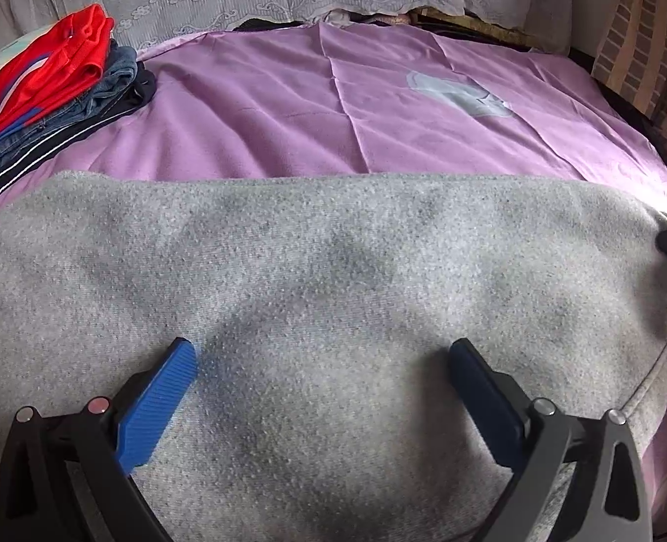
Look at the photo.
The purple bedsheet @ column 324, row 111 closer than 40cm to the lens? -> Yes.
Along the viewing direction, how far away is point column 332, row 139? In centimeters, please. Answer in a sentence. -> The camera is 22.0cm from point column 332, row 139.
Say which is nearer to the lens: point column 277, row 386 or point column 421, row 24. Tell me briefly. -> Looks like point column 277, row 386.
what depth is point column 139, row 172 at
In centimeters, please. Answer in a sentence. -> I'd estimate 18.1cm.
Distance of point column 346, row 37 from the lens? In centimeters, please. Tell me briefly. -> 46.6cm, roughly.
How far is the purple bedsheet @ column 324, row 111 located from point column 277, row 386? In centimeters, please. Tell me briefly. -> Roughly 24.7cm.
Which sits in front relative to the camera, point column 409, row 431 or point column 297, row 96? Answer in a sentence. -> I'd say point column 409, row 431.
